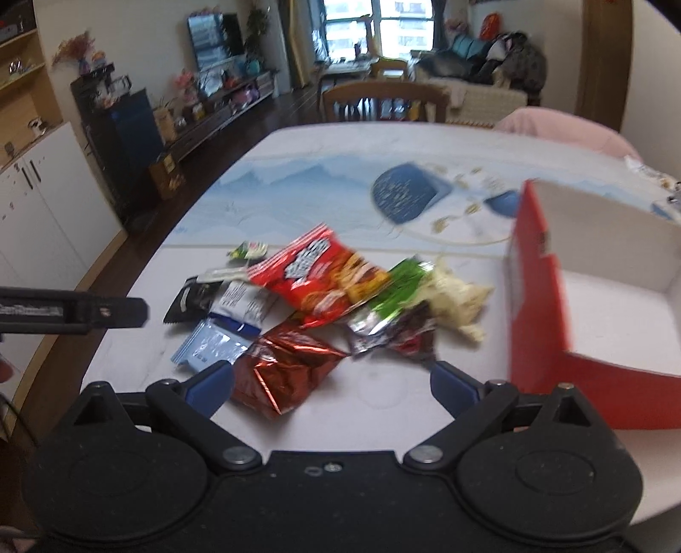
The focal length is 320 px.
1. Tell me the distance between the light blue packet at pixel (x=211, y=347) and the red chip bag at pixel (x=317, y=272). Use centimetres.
12.3 cm.
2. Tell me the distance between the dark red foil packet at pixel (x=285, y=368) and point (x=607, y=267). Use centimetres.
38.8 cm.
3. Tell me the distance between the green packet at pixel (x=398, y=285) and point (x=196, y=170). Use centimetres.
266.2 cm.
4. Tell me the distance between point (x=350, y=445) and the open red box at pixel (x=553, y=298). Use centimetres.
18.4 cm.
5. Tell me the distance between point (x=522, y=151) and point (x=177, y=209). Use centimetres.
209.7 cm.
